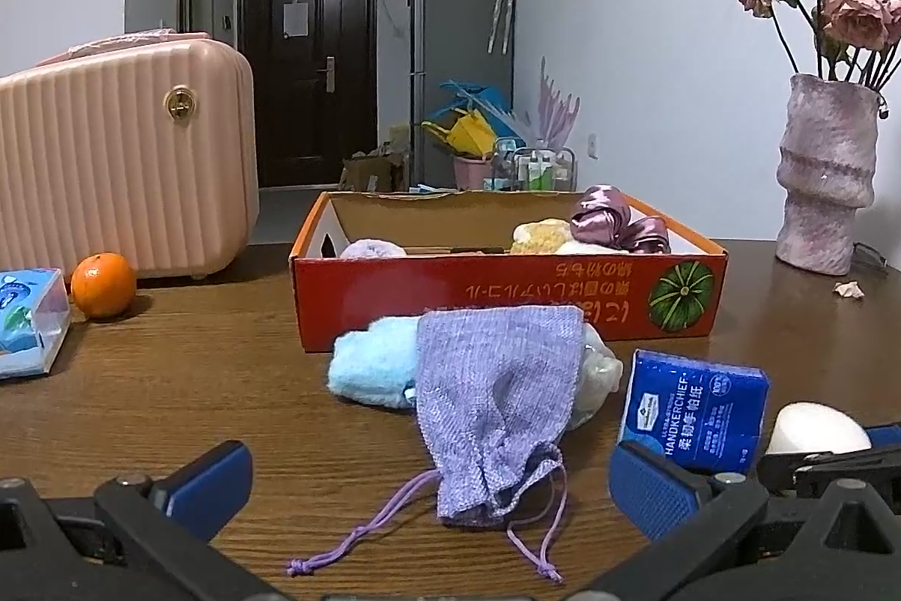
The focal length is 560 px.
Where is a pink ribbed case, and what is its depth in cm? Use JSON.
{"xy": [88, 163], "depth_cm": 44.9}
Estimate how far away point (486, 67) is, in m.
2.876
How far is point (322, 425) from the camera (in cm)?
31.3
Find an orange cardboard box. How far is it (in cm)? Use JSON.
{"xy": [457, 237], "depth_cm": 59.9}
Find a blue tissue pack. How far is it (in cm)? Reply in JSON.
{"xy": [703, 410], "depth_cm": 25.9}
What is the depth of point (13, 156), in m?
0.429
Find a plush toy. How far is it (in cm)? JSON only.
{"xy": [549, 234], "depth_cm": 47.8}
